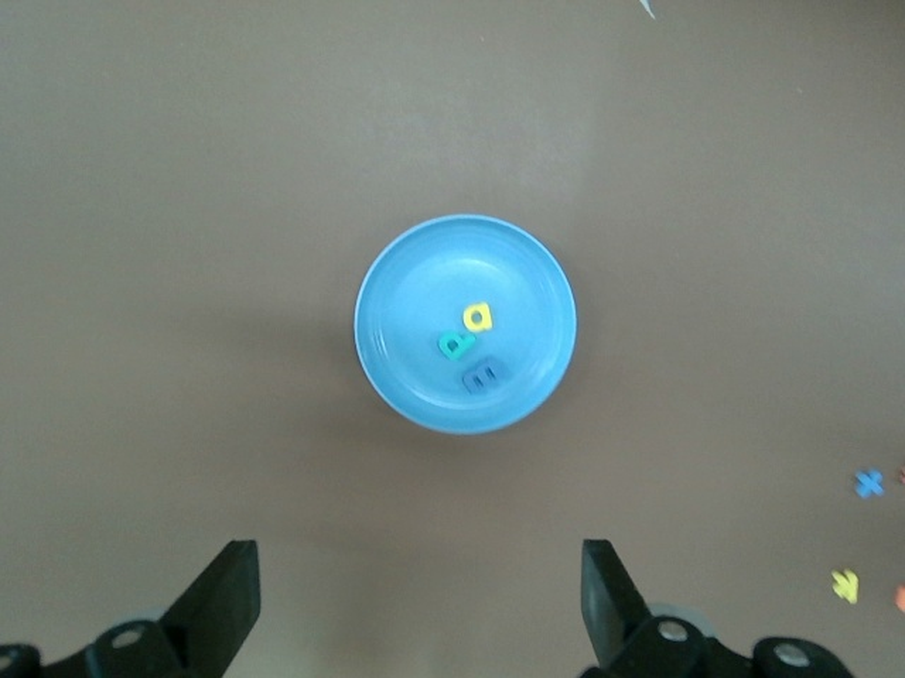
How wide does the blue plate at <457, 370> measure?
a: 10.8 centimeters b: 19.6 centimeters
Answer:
b
